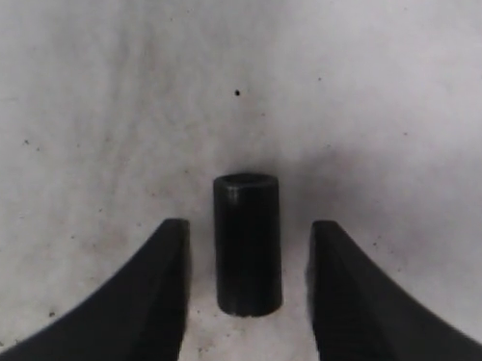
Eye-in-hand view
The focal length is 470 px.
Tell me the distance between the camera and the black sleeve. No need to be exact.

Looks like 0.12 m.

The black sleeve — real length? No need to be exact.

I'd put the black sleeve at 0.04 m.

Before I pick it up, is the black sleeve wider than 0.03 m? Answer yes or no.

No.

